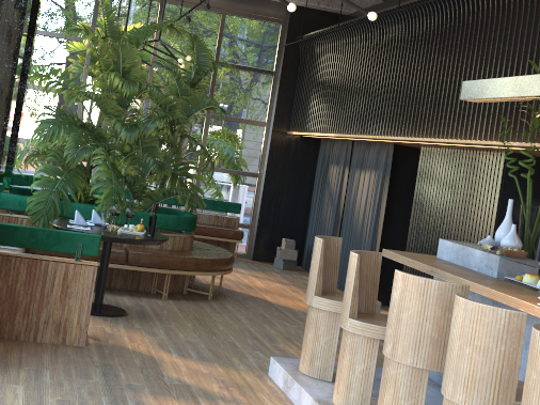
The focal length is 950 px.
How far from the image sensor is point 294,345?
28.2 feet

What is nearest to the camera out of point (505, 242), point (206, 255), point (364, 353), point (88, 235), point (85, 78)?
point (364, 353)

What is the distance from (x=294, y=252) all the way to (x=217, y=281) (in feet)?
8.42

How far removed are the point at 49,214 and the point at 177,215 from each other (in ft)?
6.07

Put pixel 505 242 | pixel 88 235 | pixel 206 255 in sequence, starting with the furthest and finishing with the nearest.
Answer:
1. pixel 206 255
2. pixel 88 235
3. pixel 505 242

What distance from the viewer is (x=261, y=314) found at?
997 cm

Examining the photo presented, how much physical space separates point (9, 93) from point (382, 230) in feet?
22.2

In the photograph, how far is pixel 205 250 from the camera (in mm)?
10829

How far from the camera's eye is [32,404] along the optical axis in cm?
565

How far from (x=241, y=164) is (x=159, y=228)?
472cm

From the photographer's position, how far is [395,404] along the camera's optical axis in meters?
5.27

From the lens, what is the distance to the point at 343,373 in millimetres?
6057

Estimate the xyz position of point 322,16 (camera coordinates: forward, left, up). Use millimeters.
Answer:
(14738, -827, 2921)

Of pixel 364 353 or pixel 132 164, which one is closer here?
pixel 364 353

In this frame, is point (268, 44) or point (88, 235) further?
point (268, 44)

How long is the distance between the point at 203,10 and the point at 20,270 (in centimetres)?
820

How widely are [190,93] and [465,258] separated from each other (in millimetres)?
4827

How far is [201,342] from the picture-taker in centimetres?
811

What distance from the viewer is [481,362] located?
4401mm

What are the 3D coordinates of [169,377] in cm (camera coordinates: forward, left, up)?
(676, 70, -122)

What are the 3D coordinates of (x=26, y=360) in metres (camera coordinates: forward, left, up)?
(6.62, 1.67, -1.08)

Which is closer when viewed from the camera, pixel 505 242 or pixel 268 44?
pixel 505 242

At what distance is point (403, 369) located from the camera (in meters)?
5.24
